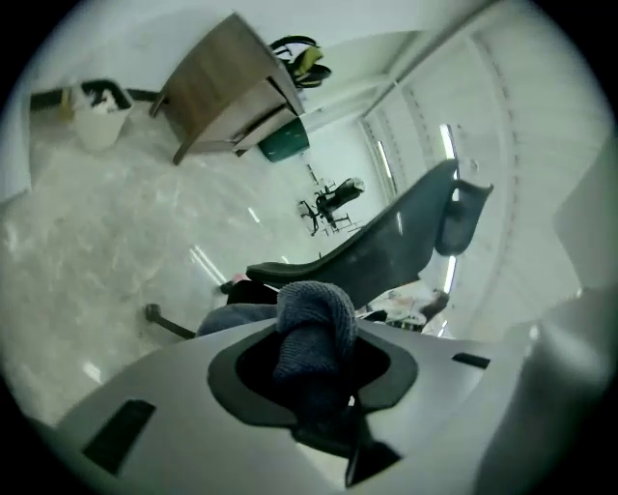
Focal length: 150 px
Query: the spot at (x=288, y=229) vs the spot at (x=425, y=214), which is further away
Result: The spot at (x=288, y=229).
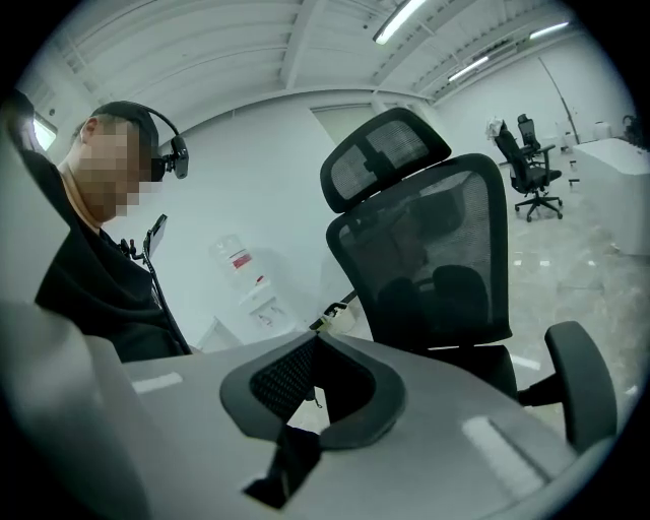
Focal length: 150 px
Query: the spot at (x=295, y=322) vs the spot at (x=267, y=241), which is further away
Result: The spot at (x=267, y=241).
